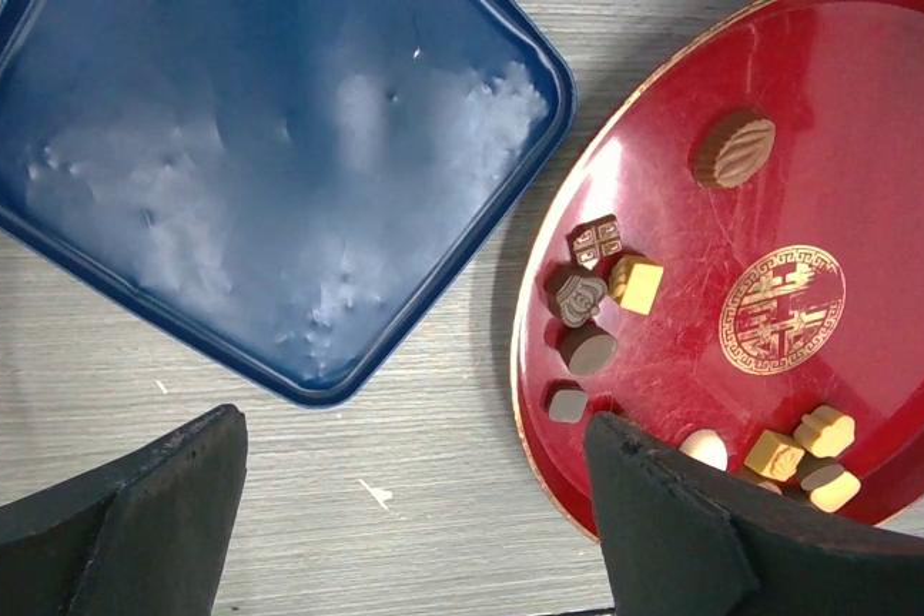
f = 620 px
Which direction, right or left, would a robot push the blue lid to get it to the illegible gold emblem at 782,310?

right

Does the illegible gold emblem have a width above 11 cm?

No.

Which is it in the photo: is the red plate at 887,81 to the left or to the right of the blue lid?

right

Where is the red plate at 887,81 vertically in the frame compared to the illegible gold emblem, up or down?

up

